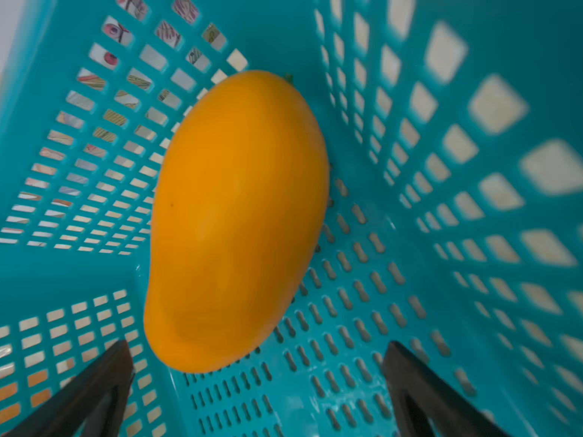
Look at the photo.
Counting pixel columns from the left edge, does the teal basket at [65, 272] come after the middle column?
no
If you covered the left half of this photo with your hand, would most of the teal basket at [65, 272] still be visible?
no
